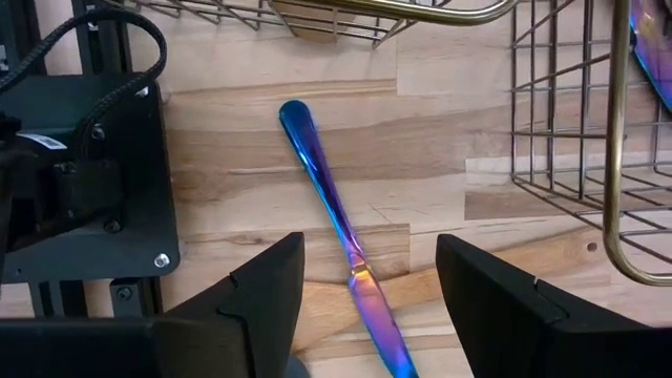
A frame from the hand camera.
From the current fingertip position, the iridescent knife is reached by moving 0.04 metres left, 0.03 metres up and 0.14 metres forward.
